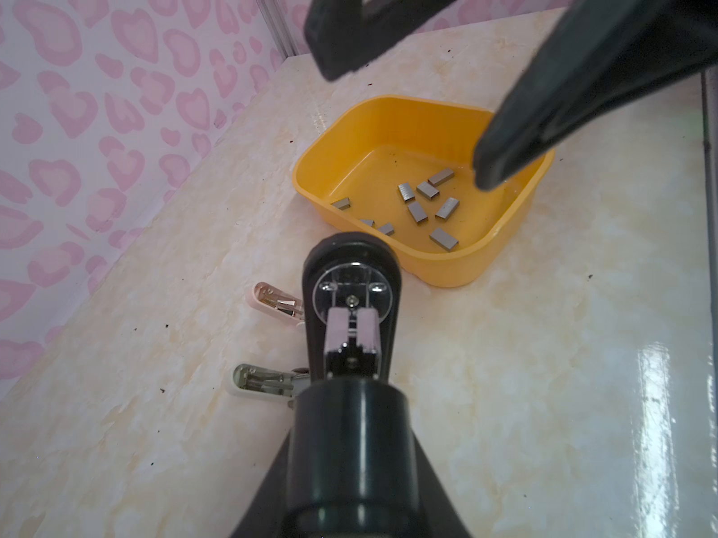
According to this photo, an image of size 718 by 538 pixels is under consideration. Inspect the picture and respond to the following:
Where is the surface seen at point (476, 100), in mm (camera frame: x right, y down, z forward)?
(157, -213, 411)

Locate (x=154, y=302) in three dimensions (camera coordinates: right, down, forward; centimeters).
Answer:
(-28.5, 4.4, 40.8)

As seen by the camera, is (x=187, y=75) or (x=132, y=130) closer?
(x=132, y=130)

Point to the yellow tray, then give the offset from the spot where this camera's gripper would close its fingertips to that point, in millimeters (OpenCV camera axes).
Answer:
(395,126), offset (49, -220, 289)

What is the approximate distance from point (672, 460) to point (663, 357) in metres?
0.060

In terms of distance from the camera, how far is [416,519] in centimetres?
5.7

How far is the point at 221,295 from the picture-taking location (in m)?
0.375

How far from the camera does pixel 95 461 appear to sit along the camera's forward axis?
1.002ft

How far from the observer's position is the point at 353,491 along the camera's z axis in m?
0.052

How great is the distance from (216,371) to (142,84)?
505mm

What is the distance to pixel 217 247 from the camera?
42.7 centimetres

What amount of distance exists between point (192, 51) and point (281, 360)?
605mm

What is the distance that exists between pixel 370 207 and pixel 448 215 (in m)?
0.094

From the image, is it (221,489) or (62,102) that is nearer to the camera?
(221,489)

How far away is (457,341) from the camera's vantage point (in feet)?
0.843

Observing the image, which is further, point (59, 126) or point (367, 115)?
point (59, 126)

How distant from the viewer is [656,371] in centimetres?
20.8

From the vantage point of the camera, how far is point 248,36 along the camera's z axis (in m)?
0.663
